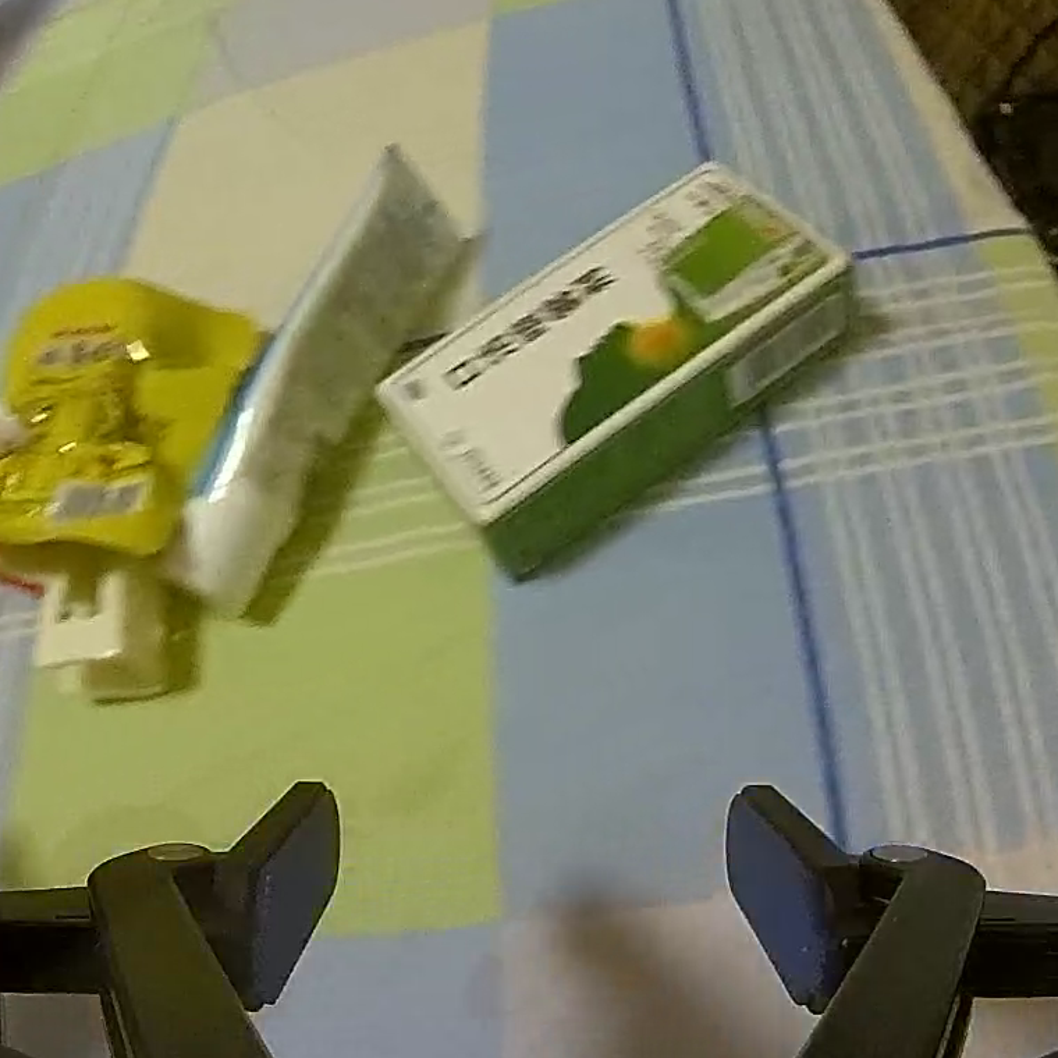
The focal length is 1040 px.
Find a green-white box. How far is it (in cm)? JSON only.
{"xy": [631, 350], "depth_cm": 24.7}
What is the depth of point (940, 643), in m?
0.22
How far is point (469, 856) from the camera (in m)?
0.23
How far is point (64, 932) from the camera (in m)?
0.08
